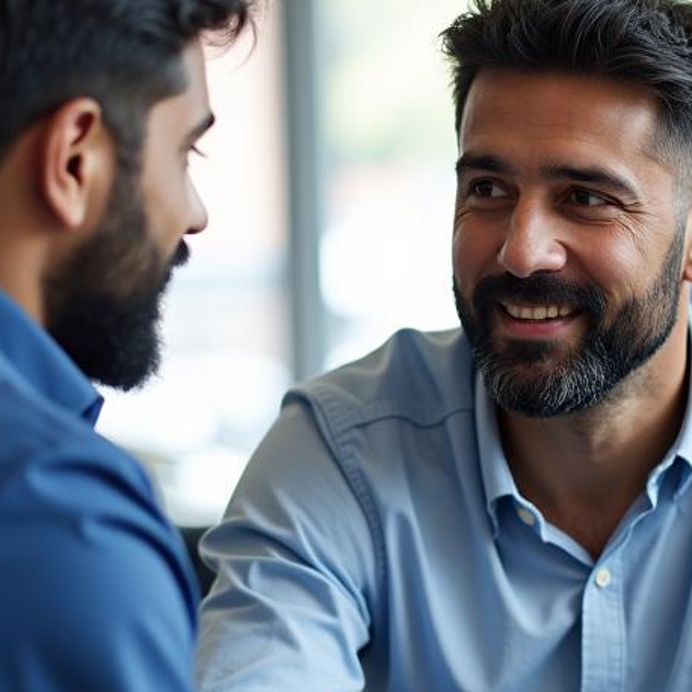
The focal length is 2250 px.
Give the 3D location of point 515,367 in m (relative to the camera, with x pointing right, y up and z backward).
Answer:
(0.17, -0.02, -2.24)

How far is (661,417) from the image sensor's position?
7.65 ft

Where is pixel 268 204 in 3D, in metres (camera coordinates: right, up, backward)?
(-0.38, 0.69, -11.10)

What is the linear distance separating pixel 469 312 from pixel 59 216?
86 cm

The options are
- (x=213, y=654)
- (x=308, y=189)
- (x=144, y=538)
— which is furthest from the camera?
(x=308, y=189)

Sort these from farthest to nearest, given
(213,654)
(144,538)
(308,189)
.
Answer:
(308,189)
(213,654)
(144,538)

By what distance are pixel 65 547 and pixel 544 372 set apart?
101cm

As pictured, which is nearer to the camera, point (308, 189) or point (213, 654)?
point (213, 654)

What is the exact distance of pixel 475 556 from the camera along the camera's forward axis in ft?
7.43

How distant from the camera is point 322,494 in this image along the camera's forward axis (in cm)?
230

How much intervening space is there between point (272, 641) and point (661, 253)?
1.84ft

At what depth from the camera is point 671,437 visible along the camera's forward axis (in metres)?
2.33

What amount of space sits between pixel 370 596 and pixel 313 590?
72 millimetres

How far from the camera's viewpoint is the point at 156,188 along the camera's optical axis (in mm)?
1527

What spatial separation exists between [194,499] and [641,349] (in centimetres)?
588

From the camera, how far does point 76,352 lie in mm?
1545

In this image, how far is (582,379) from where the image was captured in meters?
2.24

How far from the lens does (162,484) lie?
7.40m

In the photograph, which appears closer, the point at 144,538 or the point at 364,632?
the point at 144,538

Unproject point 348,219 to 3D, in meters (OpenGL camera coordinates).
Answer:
(0.01, 0.61, -10.96)

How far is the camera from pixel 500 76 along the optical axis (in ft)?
7.53

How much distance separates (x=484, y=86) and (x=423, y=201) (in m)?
8.70
